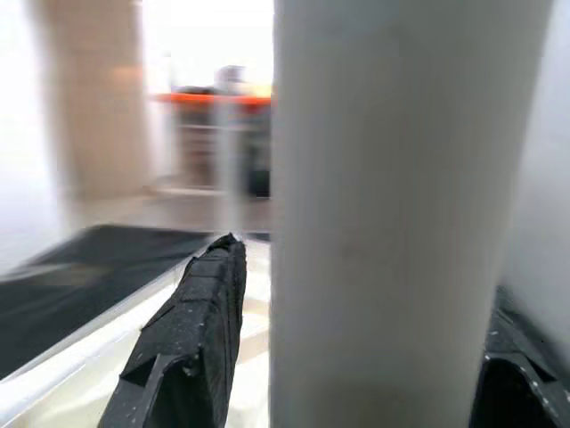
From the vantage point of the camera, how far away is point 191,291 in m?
0.071

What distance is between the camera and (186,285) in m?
0.073

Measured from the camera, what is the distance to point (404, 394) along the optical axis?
0.191ft

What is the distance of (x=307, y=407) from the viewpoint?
0.063 meters

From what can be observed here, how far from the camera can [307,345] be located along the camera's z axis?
0.198ft

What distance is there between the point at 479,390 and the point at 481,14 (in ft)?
0.187

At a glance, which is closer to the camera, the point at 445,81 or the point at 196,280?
the point at 445,81

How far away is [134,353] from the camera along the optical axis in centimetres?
6.1

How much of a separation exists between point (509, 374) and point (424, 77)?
0.161 feet

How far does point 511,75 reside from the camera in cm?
4.7

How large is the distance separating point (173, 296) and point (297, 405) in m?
0.031

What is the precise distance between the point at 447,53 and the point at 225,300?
0.190 ft

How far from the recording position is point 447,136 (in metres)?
0.048

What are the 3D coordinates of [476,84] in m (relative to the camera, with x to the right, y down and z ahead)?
(0.024, -0.016, 0.046)

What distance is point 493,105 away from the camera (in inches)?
1.87

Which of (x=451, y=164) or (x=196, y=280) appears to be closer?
(x=451, y=164)

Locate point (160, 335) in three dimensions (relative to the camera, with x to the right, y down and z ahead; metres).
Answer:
(-0.021, 0.022, 0.062)

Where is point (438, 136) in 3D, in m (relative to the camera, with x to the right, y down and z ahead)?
(0.020, -0.010, 0.048)

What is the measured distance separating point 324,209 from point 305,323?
1.9 cm
